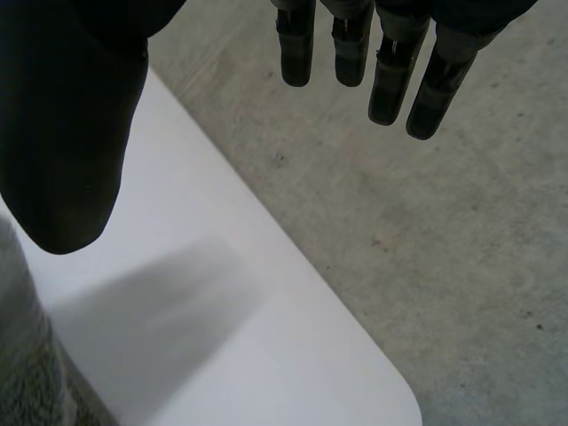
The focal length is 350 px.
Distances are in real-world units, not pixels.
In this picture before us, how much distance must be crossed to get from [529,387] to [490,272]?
0.179m

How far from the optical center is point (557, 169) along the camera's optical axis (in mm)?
454

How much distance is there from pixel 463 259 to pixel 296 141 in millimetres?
308

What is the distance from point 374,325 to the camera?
56.9 centimetres

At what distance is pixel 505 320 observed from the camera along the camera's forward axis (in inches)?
19.81

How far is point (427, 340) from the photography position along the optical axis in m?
0.545

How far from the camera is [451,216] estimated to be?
1.660ft

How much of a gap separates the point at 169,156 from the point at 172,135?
57mm

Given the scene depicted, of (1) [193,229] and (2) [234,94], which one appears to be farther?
(2) [234,94]

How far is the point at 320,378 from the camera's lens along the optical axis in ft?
1.404

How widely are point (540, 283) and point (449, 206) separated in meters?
0.161

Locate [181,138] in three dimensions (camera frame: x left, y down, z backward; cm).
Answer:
(15.2, -10.9, -53.5)

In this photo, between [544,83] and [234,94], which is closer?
[544,83]

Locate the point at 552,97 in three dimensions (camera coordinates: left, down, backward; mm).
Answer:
(-348, -145, -444)

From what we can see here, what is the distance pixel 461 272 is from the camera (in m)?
0.513

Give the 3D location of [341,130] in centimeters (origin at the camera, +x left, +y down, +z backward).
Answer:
(-9.3, -12.3, -53.8)

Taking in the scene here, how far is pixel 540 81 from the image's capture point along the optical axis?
44.6cm

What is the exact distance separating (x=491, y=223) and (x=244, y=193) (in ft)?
1.210

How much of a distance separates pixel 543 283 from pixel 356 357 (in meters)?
0.280

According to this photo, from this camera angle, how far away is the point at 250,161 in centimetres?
59.5
